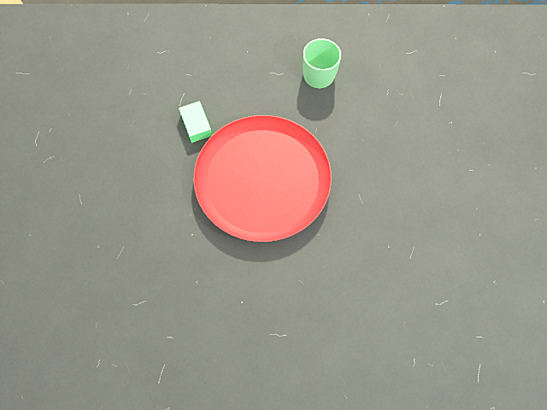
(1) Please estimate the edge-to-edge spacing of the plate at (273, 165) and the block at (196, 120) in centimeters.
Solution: 0.7 cm.
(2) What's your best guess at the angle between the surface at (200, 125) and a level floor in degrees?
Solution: 0°.
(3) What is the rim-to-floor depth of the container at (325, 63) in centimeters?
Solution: 4.1 cm.
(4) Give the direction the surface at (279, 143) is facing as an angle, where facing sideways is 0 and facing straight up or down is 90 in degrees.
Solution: 90°.
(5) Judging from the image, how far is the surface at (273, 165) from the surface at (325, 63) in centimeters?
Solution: 16.3 cm.
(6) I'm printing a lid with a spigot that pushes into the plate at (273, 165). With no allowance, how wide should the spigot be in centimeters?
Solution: 16.0 cm.
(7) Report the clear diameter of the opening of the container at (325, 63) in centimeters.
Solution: 4.4 cm.
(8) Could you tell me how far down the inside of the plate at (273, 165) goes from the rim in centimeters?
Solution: 1.2 cm.
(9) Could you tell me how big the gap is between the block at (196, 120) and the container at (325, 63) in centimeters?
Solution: 13.7 cm.
